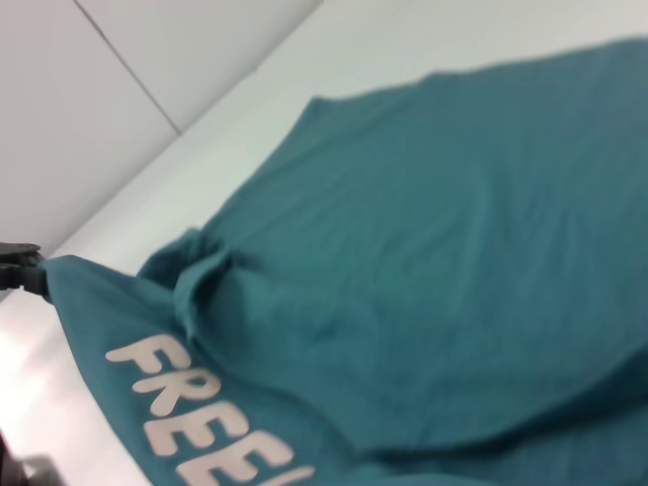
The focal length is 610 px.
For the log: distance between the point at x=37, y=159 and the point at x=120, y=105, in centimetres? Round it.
15 cm.

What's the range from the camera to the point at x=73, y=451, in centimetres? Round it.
53 cm.

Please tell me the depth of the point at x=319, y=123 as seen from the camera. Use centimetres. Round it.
69 cm.

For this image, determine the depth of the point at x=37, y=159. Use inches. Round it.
37 in.

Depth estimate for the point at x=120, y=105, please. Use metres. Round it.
1.00 m.

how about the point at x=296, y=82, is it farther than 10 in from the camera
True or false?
True.

